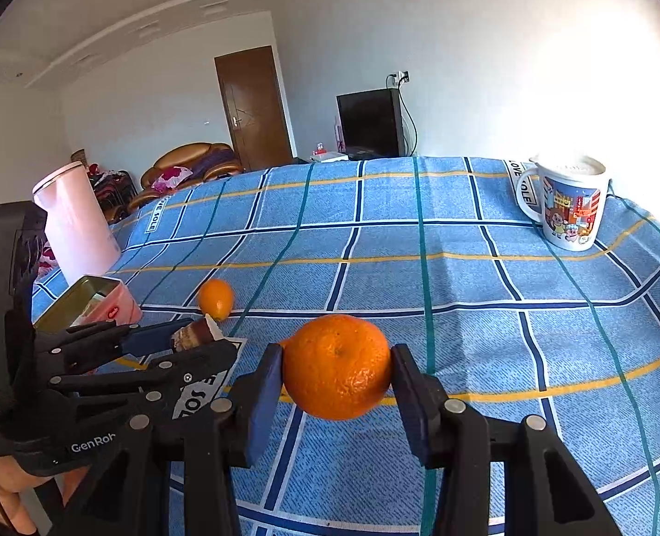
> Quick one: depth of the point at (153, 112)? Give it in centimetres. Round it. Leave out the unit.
311
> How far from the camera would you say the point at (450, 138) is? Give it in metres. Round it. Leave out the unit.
1.28
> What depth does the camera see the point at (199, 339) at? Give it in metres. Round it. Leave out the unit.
0.15
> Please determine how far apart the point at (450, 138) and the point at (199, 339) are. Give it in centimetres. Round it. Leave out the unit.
151
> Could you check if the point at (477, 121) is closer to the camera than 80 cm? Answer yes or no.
No
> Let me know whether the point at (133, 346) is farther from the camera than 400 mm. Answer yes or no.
No
